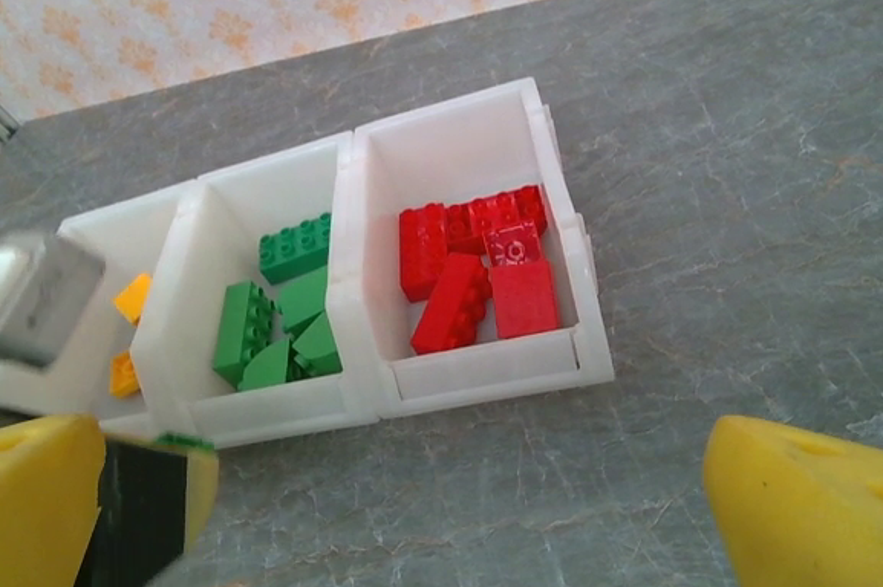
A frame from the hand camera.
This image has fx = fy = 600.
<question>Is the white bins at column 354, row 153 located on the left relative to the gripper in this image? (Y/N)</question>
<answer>Y.</answer>
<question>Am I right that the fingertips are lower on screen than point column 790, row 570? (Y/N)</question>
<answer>N.</answer>
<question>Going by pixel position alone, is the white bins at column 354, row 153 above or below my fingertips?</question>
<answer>Above.</answer>
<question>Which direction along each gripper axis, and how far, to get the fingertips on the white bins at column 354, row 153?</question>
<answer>0.032 m to the left, 0.055 m down and 0.290 m forward.</answer>
